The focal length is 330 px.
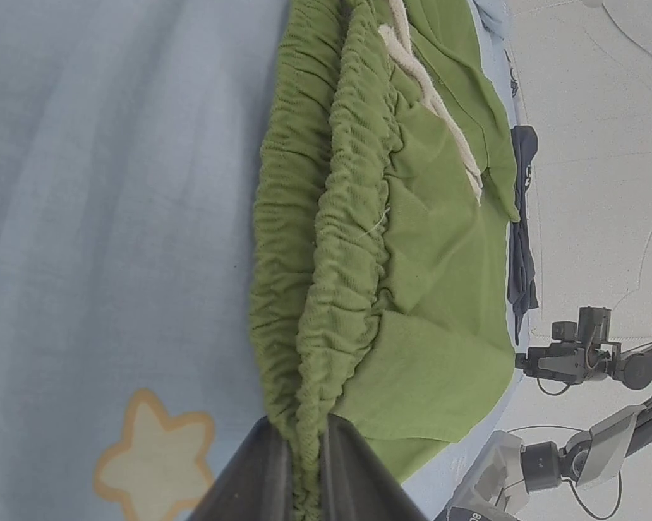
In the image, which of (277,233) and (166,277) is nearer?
(166,277)

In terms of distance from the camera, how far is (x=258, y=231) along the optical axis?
91 mm

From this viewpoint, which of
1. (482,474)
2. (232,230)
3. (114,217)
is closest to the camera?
(114,217)

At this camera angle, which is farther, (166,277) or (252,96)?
(252,96)

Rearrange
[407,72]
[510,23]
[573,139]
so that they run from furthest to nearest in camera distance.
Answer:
1. [573,139]
2. [510,23]
3. [407,72]

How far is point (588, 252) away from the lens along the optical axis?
0.82m

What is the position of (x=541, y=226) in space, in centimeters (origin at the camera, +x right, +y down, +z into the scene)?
(66.9, -10.0, 91.3)

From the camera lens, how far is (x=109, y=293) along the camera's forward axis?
0.199 feet

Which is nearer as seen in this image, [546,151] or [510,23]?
[510,23]

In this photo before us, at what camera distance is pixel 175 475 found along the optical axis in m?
0.07

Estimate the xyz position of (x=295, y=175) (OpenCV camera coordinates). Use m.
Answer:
(-0.009, -0.025, 0.094)

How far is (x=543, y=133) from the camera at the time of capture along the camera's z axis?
3.058 feet

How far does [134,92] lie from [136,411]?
7.4 cm

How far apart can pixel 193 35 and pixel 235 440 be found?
117 millimetres

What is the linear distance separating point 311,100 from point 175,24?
0.05 m

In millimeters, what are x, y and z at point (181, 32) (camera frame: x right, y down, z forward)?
(-39, -62, 72)

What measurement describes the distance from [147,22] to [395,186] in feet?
0.29

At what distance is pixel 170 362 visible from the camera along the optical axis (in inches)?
2.84

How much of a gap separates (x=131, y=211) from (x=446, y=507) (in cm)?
38.8

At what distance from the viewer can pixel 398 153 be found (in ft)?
0.37

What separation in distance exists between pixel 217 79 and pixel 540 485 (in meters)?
0.69

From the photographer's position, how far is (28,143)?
0.149 ft

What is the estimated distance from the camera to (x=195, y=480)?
75 millimetres
